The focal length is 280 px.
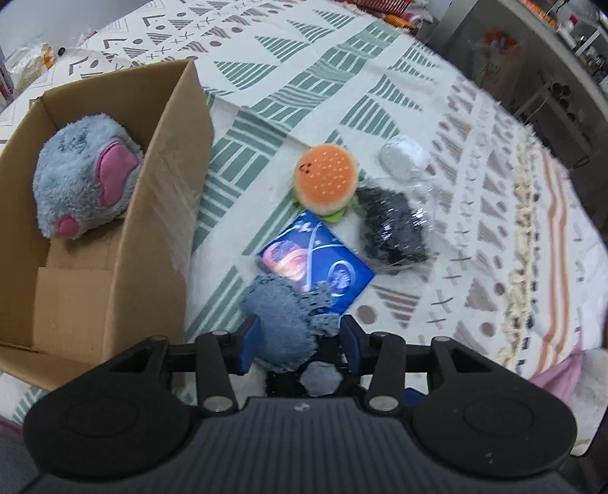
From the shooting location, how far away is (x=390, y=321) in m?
0.222

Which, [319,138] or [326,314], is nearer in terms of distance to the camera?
[326,314]

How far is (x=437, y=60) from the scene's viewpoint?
0.387 m

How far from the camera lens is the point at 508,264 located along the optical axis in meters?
0.271

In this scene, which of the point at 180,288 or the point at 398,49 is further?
the point at 398,49

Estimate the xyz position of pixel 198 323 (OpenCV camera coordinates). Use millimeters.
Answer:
(-74, 50, 190)

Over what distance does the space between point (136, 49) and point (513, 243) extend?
59.1cm

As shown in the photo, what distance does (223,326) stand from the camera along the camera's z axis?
0.633 feet

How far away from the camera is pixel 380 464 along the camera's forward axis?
4.1cm

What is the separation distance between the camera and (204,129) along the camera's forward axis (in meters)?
0.189

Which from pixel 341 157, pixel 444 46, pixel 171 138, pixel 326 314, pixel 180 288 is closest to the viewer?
pixel 171 138

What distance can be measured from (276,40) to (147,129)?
25.6 cm

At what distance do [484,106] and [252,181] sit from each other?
43.7 centimetres

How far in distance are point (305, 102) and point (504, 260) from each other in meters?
0.291

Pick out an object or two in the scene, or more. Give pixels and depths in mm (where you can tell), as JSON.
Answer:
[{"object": "burger plush", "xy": [326, 178], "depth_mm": 211}, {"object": "cardboard box", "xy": [159, 212], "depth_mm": 130}, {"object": "clear bag", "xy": [391, 228]}, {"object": "blue denim scrunchie", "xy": [281, 323], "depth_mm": 176}, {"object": "blue tissue pack", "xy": [315, 266], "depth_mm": 196}]

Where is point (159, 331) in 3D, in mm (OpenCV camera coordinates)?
(-70, 39, 124)

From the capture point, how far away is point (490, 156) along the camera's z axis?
33.1cm

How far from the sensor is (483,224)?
0.283 meters
